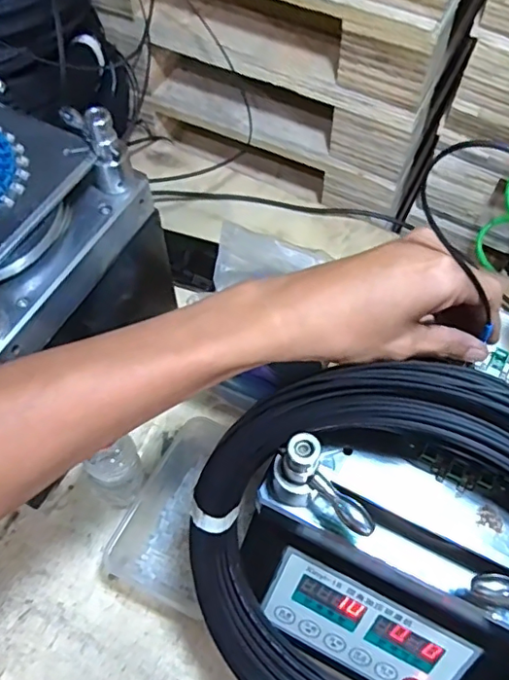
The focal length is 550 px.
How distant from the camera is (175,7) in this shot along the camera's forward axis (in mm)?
897

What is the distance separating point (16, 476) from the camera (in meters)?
0.279

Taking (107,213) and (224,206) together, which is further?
(224,206)

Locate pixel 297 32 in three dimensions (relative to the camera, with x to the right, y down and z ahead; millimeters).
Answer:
(69, -453, 890)

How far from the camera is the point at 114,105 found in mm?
853

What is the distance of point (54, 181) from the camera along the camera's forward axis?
46.5 centimetres

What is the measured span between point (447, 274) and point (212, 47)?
70.7 centimetres

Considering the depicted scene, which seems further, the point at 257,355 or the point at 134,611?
the point at 134,611

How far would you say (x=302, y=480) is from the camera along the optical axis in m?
0.328

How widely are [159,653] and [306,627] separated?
0.610ft

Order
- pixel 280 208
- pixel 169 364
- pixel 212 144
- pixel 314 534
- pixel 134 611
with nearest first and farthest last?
pixel 169 364
pixel 314 534
pixel 134 611
pixel 280 208
pixel 212 144

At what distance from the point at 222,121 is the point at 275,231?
275 millimetres

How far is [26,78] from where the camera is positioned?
2.435 feet

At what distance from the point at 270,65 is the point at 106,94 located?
0.778 ft

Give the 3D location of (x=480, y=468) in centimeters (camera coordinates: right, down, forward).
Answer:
(13.8, 7.9, 32.1)

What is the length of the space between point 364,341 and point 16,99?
2.052 ft

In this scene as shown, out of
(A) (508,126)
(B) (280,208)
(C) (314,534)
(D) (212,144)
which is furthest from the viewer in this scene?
(D) (212,144)

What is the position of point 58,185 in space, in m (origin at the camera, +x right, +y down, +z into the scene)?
(-0.152, -0.118, 0.464)

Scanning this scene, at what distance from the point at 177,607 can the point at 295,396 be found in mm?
324

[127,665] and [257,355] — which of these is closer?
[257,355]

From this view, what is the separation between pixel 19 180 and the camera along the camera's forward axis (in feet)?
1.516

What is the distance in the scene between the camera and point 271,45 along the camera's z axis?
2.869ft

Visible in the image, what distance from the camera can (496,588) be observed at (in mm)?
292
